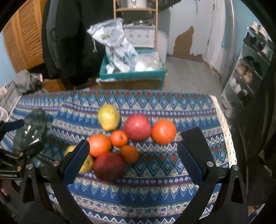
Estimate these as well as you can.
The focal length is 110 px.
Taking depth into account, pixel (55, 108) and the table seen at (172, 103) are 0.46 meters apart.
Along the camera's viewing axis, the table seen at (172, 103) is 0.34 meters out.
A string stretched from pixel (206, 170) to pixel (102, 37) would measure 0.61 meters.
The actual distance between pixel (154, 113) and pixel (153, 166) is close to 0.16 meters.
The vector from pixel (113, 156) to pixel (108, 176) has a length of 0.04 meters.
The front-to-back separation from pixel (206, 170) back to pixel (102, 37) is 0.38 meters.
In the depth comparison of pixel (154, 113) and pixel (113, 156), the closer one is pixel (113, 156).
